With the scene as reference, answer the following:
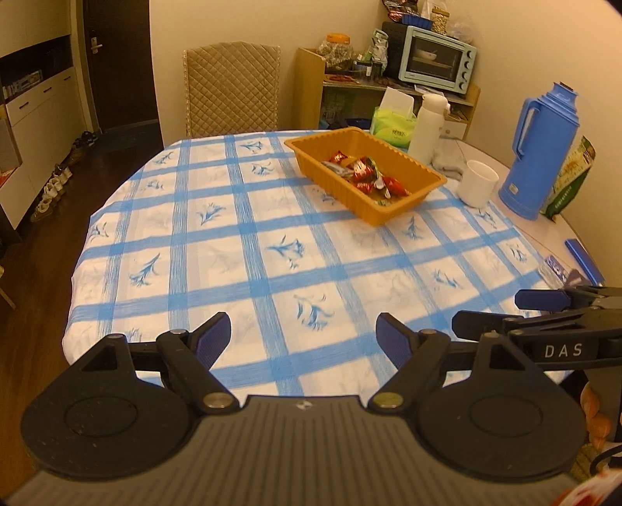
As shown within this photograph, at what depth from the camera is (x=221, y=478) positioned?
0.121 ft

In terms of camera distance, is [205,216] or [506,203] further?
[506,203]

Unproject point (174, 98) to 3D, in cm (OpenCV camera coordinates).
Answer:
(-68.2, -77.7, 127.6)

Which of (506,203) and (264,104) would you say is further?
(264,104)

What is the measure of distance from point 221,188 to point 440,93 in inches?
50.49

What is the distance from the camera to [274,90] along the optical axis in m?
1.217

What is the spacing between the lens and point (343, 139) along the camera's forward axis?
2.145 ft

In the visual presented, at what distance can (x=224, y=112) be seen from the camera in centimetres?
121.6

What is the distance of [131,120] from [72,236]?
181.6 centimetres

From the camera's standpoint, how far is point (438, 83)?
4.033ft

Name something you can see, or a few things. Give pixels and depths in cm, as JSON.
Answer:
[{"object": "white mug", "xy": [477, 189], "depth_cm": 54.6}, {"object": "blue thermos", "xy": [544, 152], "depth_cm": 48.4}, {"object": "quilted chair", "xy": [233, 90], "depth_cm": 116.3}, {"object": "blue-checked tablecloth", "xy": [249, 241], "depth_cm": 45.4}, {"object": "green tissue pack", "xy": [393, 127], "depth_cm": 72.7}, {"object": "white bottle", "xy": [428, 129], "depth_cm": 63.4}]

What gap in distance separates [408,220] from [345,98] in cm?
124.6

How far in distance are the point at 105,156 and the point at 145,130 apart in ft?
1.820

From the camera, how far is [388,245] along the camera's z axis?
1.550 ft

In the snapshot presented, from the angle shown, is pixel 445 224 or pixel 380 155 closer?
pixel 445 224

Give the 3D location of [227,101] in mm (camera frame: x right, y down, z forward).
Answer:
(-352, -663, 1187)

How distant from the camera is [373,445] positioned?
45 millimetres

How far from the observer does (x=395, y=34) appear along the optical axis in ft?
3.621
